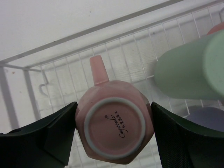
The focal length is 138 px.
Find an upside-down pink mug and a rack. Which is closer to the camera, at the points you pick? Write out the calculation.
Upside-down pink mug: at (114, 127), depth ≈ 10.4 cm
Rack: at (70, 49), depth ≈ 29.8 cm
Depths: 10.4 < 29.8
Closer: upside-down pink mug
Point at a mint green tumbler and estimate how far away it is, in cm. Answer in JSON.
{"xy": [189, 69], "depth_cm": 13.0}
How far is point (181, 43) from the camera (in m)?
0.279
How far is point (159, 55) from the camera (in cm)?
28.3
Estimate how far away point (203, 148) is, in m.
0.057
